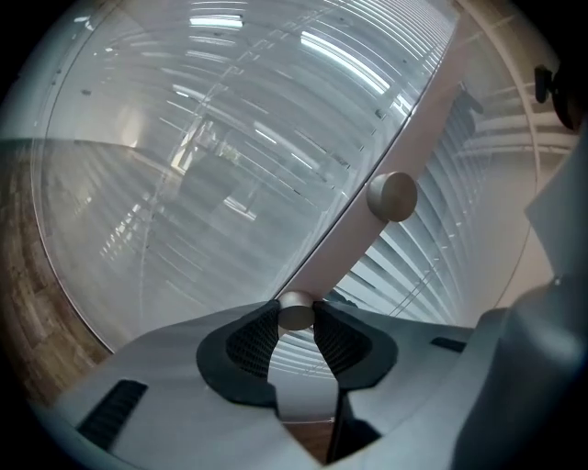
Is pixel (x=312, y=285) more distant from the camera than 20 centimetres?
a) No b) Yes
a
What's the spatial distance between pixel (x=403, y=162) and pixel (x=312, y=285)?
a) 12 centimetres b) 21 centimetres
a
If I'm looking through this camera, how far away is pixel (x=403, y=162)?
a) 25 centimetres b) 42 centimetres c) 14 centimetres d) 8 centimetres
d
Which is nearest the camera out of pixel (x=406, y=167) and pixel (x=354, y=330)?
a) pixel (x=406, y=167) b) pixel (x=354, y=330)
b
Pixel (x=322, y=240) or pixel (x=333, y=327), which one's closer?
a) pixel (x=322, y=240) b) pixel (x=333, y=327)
b
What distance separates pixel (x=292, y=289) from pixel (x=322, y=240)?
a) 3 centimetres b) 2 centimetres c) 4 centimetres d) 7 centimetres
c
